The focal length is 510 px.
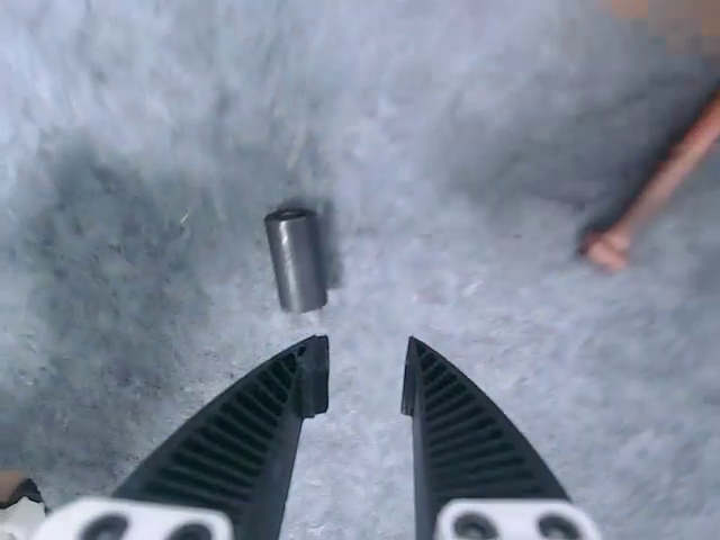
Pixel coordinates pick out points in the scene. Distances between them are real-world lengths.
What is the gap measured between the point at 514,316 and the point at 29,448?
0.215 metres

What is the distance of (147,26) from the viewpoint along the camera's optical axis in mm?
164

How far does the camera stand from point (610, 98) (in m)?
0.170

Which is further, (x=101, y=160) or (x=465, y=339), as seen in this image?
(x=465, y=339)

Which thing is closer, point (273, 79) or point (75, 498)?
point (273, 79)

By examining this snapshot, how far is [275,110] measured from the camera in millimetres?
172

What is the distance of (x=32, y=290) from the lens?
195 mm

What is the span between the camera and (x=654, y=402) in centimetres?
20.9

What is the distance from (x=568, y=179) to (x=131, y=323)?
6.82 inches

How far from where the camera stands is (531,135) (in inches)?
6.84

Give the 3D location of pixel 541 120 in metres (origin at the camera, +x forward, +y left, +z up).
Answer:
(0.172, -0.058, 0.051)

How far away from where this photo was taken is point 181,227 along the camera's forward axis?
0.186 m

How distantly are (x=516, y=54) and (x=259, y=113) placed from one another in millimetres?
87

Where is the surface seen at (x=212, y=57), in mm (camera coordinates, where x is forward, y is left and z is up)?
(167, 52, 70)

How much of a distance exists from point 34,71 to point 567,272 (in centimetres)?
19.9

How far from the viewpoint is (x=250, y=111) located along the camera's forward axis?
0.172m

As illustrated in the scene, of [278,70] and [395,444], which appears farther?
[395,444]
